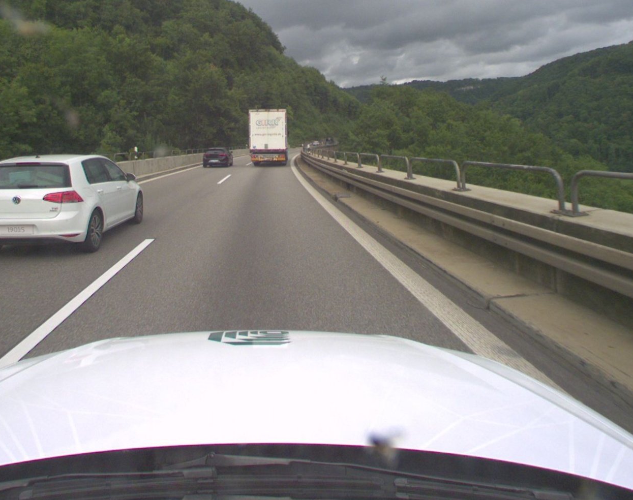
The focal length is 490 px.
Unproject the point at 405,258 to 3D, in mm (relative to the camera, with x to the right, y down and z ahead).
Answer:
(1117, 80, 6893)

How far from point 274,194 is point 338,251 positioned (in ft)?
27.6

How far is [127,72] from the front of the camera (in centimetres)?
6049

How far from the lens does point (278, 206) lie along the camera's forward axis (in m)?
12.3

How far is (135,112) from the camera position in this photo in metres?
56.6

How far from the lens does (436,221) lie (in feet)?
25.5

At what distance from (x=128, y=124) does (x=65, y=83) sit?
931cm

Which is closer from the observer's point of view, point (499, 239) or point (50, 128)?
point (499, 239)

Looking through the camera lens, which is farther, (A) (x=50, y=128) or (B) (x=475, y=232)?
(A) (x=50, y=128)

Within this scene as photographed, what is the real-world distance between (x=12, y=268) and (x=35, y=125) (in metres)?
49.1

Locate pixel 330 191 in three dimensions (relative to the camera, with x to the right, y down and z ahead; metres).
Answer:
(0.36, -1.75, 15.09)

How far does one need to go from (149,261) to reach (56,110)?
165ft

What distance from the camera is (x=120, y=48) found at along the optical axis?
59.5m

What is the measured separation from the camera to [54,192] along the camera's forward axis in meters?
5.67

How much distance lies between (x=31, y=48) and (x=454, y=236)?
6913 centimetres

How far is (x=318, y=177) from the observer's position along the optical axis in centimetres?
2148

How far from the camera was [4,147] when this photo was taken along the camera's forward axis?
4131cm

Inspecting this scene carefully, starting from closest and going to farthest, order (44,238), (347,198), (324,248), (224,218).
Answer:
(44,238)
(324,248)
(224,218)
(347,198)

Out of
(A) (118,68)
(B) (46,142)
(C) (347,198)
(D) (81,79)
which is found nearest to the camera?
(C) (347,198)

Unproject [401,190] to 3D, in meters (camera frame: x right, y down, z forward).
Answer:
(1.43, -1.05, 8.86)

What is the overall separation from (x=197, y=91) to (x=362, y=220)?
62.7 meters

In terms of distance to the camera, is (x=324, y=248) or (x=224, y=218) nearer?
(x=324, y=248)

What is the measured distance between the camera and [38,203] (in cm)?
537
